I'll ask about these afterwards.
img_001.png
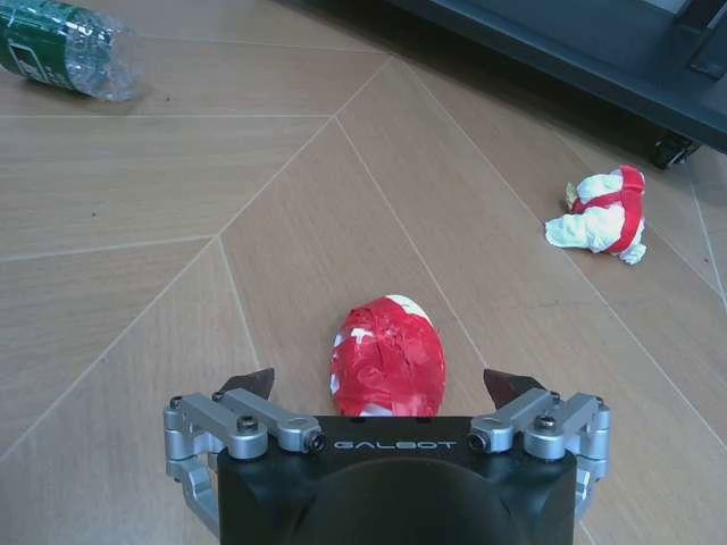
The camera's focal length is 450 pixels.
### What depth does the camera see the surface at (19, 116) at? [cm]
33.3 cm

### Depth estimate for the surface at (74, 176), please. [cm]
31.1 cm

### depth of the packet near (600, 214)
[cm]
38.4 cm

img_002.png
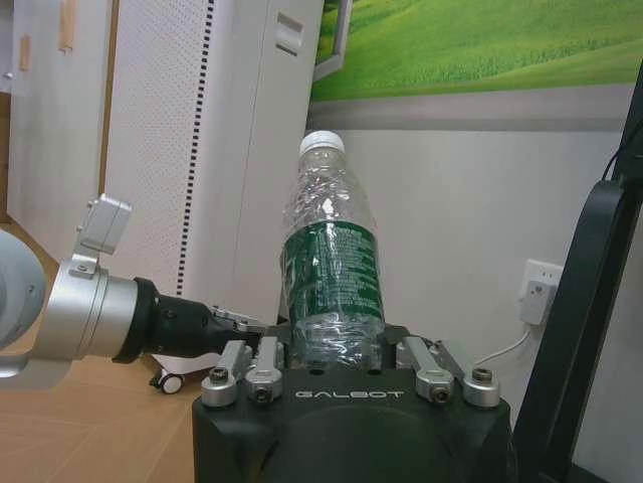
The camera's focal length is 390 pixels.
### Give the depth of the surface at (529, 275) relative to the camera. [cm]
77.9 cm

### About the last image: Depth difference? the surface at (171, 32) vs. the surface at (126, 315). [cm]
56.6 cm

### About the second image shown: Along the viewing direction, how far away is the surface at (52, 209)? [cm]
153.7 cm

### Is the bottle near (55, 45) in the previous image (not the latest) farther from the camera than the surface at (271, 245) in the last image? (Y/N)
N

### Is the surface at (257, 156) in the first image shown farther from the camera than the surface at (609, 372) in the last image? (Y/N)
N

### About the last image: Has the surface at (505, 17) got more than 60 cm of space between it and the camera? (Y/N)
Y

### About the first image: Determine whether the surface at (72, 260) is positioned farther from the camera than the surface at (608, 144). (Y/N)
N

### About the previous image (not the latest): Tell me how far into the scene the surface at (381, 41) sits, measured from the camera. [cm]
57.7 cm

